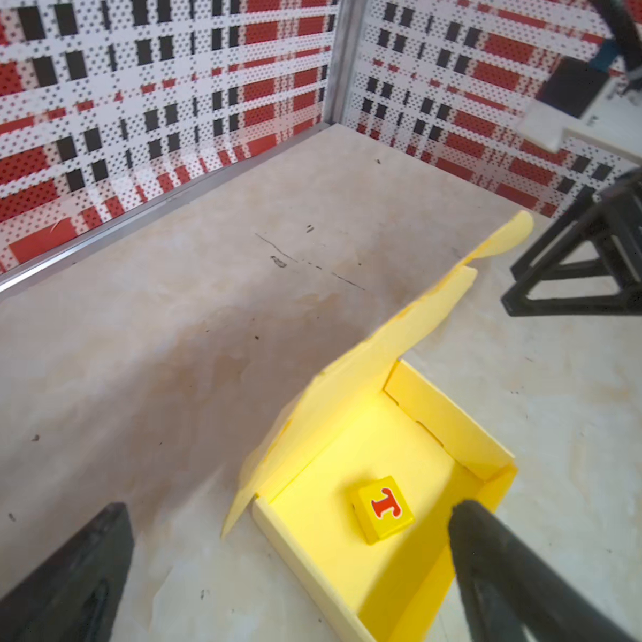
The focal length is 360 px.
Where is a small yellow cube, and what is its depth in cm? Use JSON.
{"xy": [383, 509], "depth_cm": 23.8}
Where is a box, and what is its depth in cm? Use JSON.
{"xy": [372, 424], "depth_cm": 29.8}
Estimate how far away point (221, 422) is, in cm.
28.3
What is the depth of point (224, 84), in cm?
50.5
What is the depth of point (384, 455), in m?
0.284
